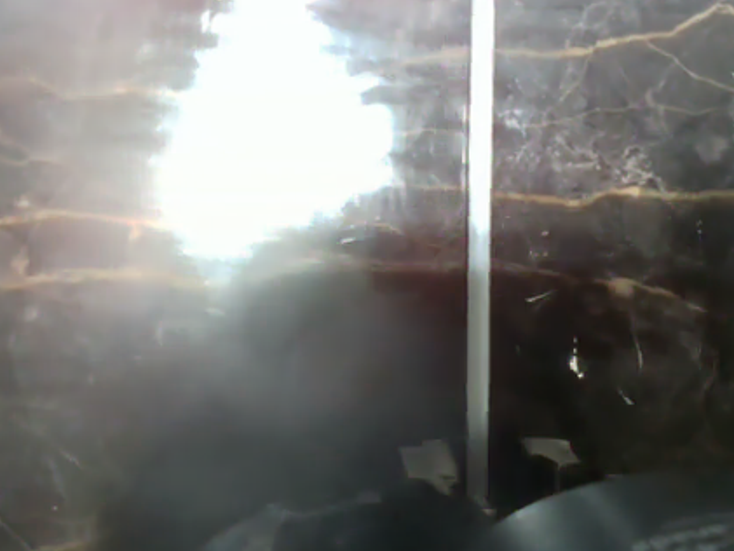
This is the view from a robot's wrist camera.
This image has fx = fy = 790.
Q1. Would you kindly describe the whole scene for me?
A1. The view is filled by a glossy, dark, marble-like surface with orange-brown and whitish veins, and a bright glare washes out part of the upper left. A thin, pale, shiny strip runs vertically to the right of the centre. Dark, blurry shapes appear along the bottom edge, and it is hard to tell exactly what they are.

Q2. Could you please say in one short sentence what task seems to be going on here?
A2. No clear task can be made out from this view.

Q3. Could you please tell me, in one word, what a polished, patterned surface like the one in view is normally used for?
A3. Decoration

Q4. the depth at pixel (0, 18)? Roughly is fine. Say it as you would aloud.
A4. one hundred ninety-three millimetres

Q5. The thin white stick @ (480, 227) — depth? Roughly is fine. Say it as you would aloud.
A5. two hundred eight millimetres

